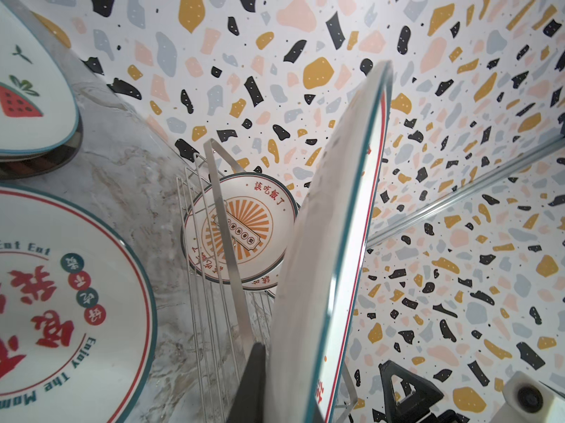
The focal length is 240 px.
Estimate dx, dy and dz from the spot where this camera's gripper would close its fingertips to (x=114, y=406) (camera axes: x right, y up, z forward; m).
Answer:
(-0.127, -0.089, 0.083)

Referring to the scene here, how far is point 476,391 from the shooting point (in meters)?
0.63

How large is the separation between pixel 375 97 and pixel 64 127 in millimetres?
302

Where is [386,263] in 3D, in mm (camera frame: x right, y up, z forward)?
(385, -184, 894)

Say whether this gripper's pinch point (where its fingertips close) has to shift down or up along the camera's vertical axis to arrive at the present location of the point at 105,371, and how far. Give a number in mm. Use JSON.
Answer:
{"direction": "down", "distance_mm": 71}

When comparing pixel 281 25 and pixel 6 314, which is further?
pixel 281 25

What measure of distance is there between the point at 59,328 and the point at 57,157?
15.5 centimetres

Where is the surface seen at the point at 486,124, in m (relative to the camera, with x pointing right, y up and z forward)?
(0.585, 0.233, 0.721)

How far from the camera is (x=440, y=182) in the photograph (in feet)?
2.75

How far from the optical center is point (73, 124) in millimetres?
246

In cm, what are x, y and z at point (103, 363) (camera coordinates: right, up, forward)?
(-15.3, -12.2, 19.0)

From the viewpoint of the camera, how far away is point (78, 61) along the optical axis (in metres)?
0.37

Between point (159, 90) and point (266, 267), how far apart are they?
38.7 cm

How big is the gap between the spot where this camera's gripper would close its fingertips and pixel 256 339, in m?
0.37

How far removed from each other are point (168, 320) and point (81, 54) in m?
0.44

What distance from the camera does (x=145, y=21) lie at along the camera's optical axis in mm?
390

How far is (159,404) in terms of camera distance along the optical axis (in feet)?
0.73

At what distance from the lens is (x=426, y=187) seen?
0.83m

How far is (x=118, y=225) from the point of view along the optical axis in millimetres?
282

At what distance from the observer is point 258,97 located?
0.51 meters

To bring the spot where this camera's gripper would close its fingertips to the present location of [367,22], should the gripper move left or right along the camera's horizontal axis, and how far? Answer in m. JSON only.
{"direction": "right", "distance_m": 0.166}

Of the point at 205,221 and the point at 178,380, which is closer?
the point at 178,380

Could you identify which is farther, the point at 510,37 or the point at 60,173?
the point at 510,37

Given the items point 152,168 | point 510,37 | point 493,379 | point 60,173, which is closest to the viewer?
point 60,173

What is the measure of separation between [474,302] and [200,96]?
3.008ft

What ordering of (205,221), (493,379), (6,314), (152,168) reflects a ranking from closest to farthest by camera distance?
(6,314), (205,221), (152,168), (493,379)

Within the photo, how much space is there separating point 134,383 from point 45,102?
276 millimetres
